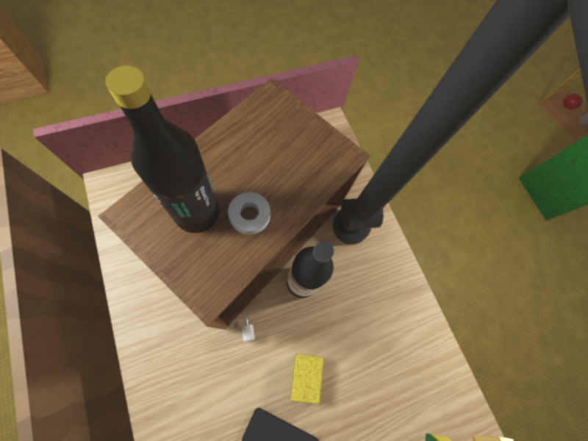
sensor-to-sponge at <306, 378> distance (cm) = 67.3
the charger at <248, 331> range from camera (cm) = 69.2
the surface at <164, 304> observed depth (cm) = 72.7
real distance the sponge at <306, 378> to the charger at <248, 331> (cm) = 15.7
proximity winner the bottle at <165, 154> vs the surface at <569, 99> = bottle at <165, 154>
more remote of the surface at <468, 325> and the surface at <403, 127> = surface at <403, 127>
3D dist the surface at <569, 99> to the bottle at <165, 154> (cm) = 230.3
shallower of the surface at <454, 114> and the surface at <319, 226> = surface at <454, 114>
